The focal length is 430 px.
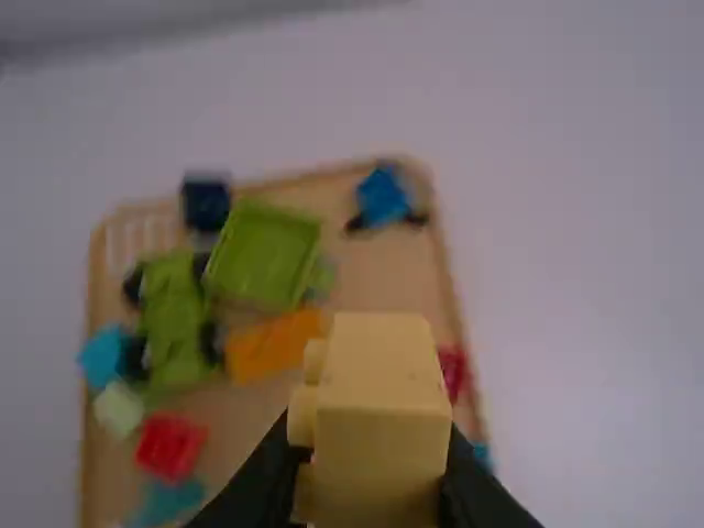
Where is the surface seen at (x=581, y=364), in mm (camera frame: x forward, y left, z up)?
(284, -146, -64)

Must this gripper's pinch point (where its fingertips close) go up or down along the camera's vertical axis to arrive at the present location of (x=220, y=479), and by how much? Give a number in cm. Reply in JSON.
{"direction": "down", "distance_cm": 10.5}

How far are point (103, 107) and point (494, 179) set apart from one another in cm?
35.0

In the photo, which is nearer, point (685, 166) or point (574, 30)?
point (685, 166)

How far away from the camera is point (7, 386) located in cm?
32.0

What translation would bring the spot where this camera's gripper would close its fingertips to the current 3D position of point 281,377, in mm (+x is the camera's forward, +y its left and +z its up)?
(203, 56, -42)

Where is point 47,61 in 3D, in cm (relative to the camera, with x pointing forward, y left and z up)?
(41.6, 30.7, 20.2)

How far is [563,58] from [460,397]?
0.945 feet

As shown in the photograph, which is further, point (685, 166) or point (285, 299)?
point (685, 166)

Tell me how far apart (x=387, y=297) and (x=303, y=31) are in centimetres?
26.2

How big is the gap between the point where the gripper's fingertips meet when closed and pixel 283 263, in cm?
20.0

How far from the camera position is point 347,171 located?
0.33m

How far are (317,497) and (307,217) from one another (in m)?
0.24

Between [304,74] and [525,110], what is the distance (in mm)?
190

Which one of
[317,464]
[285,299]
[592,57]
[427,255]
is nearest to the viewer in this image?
[317,464]

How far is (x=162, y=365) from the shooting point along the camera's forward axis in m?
0.29

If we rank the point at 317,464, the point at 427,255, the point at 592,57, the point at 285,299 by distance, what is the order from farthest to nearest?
the point at 592,57 → the point at 427,255 → the point at 285,299 → the point at 317,464

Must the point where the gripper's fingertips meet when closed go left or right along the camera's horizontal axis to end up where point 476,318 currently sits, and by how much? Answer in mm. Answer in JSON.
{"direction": "right", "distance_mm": 80}

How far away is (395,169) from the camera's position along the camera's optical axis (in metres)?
0.31

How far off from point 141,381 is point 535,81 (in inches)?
14.76

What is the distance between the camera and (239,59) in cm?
38.7

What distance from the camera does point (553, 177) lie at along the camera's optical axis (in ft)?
1.06

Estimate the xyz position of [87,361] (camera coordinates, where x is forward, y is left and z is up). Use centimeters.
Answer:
(28.4, 18.3, -6.2)

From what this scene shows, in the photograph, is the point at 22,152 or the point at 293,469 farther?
the point at 22,152

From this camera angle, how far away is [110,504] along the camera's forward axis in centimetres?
28.3

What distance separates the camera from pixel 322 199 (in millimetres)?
334

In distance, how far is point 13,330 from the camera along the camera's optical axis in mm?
333
